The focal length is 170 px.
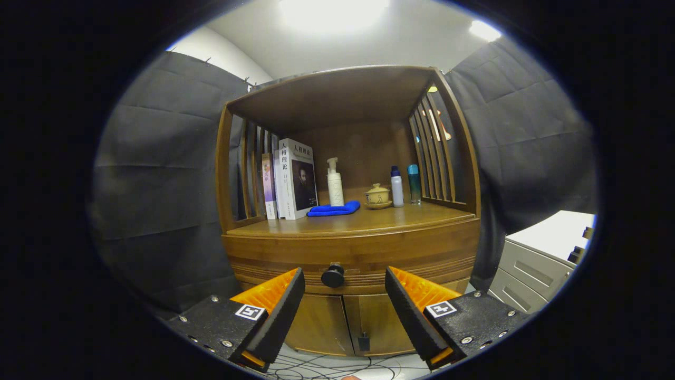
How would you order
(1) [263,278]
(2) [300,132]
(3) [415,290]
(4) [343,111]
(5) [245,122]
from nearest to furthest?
1. (3) [415,290]
2. (1) [263,278]
3. (5) [245,122]
4. (4) [343,111]
5. (2) [300,132]

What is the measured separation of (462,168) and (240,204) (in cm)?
109.0

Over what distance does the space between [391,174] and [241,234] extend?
450 millimetres

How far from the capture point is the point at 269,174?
1.671 feet

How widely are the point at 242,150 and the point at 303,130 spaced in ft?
0.95

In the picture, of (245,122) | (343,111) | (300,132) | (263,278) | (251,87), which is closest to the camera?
(263,278)

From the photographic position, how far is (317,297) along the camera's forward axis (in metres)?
0.28

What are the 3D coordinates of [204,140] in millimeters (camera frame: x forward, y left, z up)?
(746, 829, 390)

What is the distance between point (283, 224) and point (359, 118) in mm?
487

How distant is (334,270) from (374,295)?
10.3 cm

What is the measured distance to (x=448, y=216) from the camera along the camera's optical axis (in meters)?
0.28

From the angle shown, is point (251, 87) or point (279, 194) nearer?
point (279, 194)

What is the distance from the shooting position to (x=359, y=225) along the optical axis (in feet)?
1.06

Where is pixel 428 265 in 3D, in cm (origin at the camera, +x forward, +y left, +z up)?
(24.9, -15.1, -13.5)

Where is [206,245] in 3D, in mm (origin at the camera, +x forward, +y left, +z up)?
(680, 720, -297)

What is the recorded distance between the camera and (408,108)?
1.586ft

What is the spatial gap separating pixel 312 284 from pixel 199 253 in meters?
0.78

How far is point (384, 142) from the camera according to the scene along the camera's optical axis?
24.03 inches

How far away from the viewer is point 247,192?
0.45 metres

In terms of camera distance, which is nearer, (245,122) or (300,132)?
(245,122)

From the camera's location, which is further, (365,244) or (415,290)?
(365,244)

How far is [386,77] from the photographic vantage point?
305 millimetres

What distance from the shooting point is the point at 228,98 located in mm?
895
